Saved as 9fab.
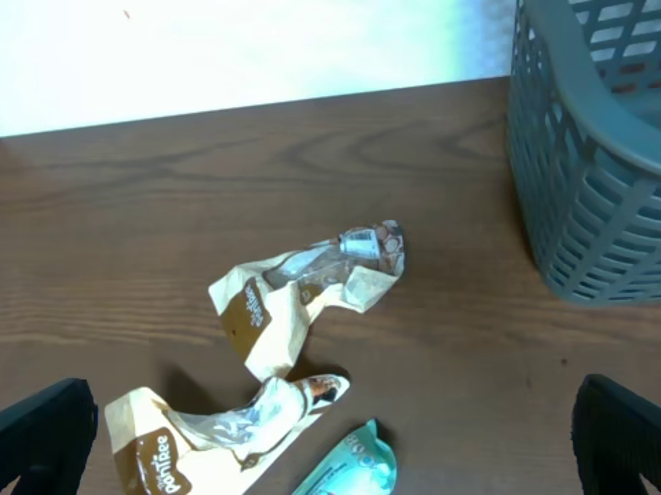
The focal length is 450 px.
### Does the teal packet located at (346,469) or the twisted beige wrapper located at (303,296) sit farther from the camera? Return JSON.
{"result": "twisted beige wrapper"}

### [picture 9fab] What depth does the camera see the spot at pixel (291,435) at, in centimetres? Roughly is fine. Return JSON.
{"result_cm": 42}

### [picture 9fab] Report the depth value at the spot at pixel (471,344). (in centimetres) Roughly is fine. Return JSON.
{"result_cm": 44}

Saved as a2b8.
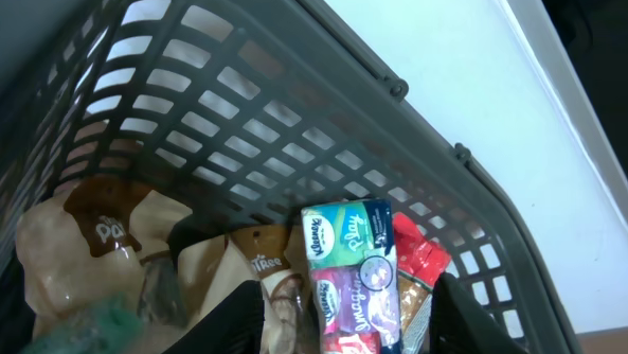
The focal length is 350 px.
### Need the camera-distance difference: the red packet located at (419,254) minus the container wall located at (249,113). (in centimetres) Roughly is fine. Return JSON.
{"result_cm": 11}

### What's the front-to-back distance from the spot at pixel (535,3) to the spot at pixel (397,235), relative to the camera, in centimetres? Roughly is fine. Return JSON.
{"result_cm": 9}

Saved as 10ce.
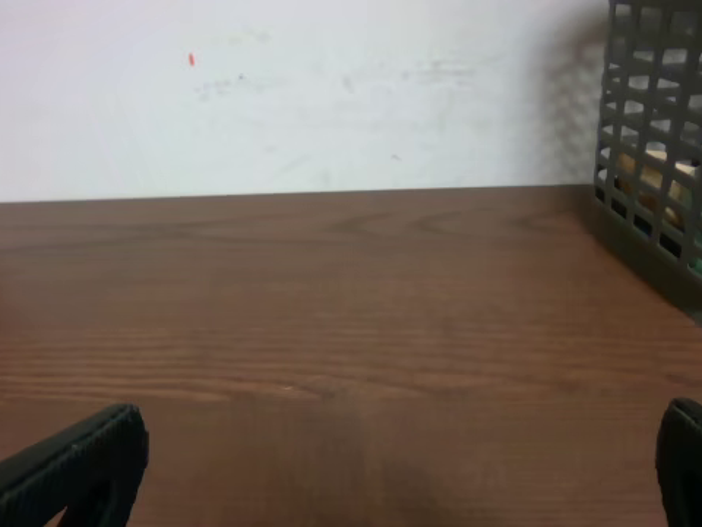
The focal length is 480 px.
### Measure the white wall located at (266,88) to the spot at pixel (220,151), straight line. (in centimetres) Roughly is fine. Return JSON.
{"result_cm": 10}

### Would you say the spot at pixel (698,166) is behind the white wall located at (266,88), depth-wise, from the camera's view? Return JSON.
{"result": false}

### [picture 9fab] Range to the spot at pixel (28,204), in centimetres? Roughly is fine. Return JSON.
{"result_cm": 63}

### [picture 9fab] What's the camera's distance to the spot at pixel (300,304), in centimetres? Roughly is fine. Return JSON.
{"result_cm": 45}

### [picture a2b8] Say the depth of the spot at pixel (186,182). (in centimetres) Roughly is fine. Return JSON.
{"result_cm": 29}

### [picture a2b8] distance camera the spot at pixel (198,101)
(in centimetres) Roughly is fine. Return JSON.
{"result_cm": 23}

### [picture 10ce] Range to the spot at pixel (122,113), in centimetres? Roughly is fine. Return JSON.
{"result_cm": 58}

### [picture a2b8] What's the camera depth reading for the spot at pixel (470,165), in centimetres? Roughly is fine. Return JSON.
{"result_cm": 30}

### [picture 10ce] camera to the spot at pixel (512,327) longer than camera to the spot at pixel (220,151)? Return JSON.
{"result": false}

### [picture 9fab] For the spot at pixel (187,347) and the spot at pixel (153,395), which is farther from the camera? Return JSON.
{"result": "spot at pixel (187,347)"}

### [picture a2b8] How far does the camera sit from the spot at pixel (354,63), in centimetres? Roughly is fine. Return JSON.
{"result_cm": 21}

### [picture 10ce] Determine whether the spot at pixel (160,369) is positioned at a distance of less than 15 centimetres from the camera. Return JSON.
{"result": false}

